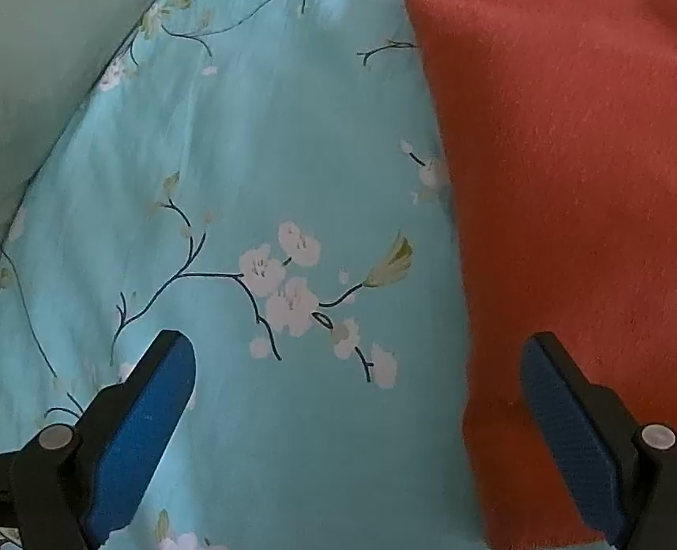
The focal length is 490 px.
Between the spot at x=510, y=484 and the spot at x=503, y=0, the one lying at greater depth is the spot at x=503, y=0.
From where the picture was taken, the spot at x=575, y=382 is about 92mm away.
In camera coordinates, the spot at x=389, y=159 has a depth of 247mm.
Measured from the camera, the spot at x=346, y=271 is 225mm away.
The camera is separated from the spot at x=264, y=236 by 246mm.
